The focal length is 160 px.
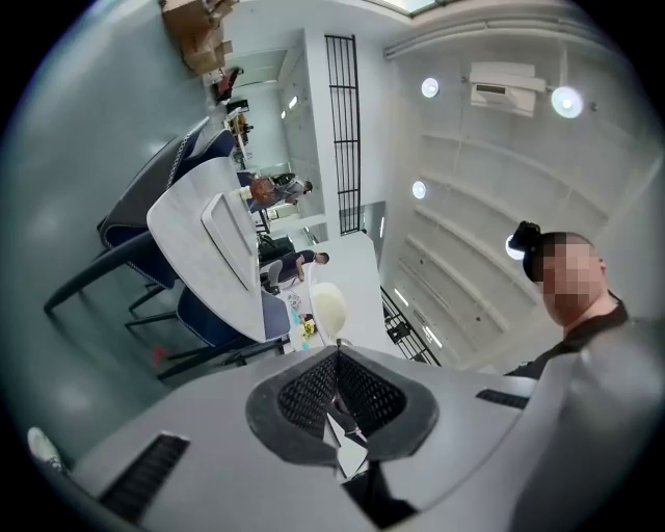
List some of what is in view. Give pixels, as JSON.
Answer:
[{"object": "food mound", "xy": [329, 309]}]

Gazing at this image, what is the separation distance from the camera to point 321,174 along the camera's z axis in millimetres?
4020

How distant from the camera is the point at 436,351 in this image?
17.257 feet

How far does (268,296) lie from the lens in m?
1.021

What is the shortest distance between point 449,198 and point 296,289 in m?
5.205

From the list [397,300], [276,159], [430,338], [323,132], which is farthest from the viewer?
[397,300]

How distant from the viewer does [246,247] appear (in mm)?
771

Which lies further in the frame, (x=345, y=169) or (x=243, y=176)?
(x=345, y=169)

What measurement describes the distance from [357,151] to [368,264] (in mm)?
3305

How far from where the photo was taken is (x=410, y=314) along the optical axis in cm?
652.7

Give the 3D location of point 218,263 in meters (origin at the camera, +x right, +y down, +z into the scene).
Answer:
(-0.376, -0.015, 0.442)

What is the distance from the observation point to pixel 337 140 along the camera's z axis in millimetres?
3557

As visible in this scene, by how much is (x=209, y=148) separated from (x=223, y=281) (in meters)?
0.697

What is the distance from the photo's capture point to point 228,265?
511 mm

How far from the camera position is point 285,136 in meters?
4.502

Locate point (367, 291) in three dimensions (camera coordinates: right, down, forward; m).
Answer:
(0.824, 0.596, 3.899)

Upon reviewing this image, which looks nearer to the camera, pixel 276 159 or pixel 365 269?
pixel 365 269

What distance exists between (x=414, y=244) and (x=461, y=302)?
2874 mm
